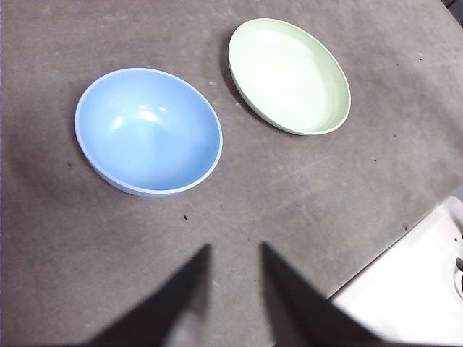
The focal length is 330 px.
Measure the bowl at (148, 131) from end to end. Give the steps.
Real size: about 13.6 cm
Endpoints: (75, 132), (221, 132)
Apparent size = 221 - 75 = 146 px
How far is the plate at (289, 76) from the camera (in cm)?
46.3
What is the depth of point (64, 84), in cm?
35.1
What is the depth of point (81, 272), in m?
0.29
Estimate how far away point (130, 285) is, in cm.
29.7
